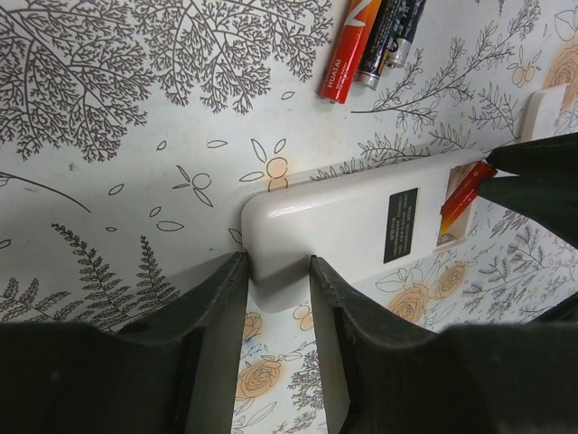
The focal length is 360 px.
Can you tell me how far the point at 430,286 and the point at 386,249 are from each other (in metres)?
0.088

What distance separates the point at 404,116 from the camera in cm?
16.5

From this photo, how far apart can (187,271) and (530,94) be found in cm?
21.4

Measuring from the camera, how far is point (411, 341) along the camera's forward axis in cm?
6.4

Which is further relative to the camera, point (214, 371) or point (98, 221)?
point (98, 221)

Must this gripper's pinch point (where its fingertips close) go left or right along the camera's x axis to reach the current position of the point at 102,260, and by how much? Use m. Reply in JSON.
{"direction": "left", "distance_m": 0.064}

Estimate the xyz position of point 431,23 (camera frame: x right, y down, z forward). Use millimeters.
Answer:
(65, -85, 151)

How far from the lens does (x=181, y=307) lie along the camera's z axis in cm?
8.8

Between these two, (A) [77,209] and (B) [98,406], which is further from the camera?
(A) [77,209]

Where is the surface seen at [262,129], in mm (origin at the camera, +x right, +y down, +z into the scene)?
(-7, -34, 135)

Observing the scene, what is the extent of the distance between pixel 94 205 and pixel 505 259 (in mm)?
282

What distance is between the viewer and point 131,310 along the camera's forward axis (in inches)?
5.54

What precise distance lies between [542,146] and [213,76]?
0.462ft

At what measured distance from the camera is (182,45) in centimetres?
11.1

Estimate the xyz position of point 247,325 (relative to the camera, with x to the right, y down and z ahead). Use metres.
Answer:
(-0.017, 0.051, 0.173)

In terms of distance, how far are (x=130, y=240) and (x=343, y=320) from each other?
86 mm

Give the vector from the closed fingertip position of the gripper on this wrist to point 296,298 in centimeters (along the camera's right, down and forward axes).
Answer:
(0.8, 1.8, 1.2)

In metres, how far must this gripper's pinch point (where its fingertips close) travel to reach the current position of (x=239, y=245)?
0.018

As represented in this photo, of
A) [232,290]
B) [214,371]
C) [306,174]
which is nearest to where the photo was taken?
[214,371]

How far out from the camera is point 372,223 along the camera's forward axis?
0.518ft

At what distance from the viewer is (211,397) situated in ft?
0.241

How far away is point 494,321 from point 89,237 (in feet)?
1.062

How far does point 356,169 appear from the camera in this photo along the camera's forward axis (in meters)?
0.165

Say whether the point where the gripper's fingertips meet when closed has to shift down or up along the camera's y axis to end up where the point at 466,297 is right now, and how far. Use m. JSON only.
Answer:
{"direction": "down", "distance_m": 0.041}

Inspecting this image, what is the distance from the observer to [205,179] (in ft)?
0.436

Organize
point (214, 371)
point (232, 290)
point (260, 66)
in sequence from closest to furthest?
1. point (214, 371)
2. point (232, 290)
3. point (260, 66)

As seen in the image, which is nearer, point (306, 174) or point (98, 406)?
point (98, 406)
